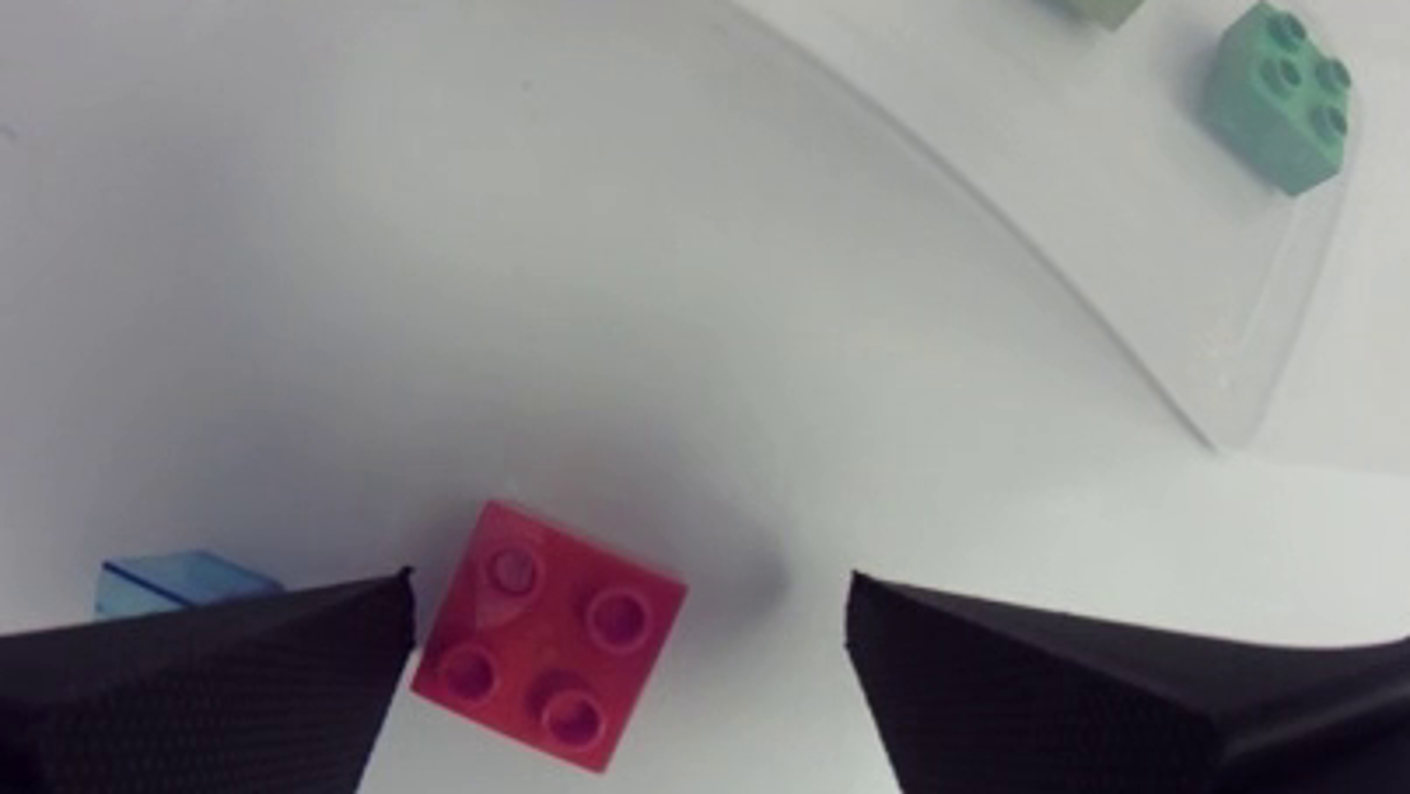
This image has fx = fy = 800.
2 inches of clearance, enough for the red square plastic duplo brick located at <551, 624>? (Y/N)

Y

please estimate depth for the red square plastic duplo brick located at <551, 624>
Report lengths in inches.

4.3 inches

